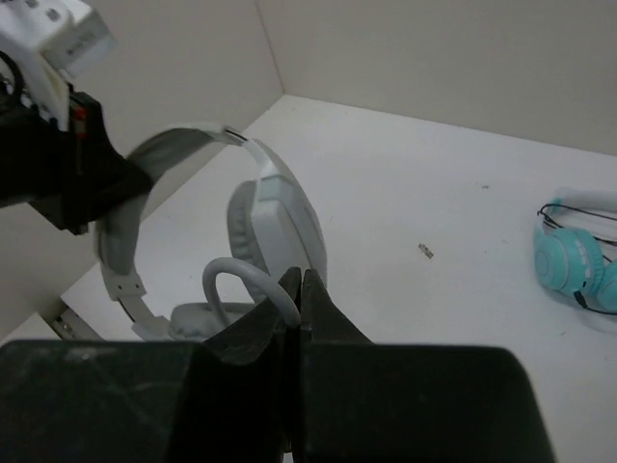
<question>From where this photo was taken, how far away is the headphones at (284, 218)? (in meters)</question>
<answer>The depth is 0.279 meters.</answer>
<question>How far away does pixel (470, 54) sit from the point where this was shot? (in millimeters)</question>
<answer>The camera is 640 millimeters from pixel (470, 54).</answer>
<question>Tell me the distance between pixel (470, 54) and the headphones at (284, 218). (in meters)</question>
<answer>Roughly 0.544 meters in a straight line.</answer>
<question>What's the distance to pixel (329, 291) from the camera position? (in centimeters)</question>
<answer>Maybe 57.3 centimeters.</answer>
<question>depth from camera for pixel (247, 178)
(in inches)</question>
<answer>Depth: 31.3 inches.</answer>
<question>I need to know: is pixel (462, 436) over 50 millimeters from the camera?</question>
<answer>nope</answer>
